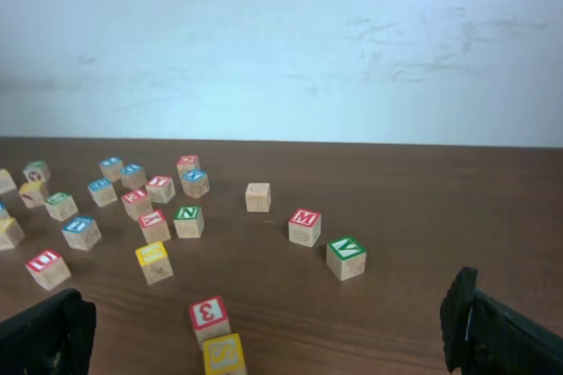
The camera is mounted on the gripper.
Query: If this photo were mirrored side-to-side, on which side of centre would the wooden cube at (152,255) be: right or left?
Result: Right
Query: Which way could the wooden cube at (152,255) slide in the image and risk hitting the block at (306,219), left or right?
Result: Right
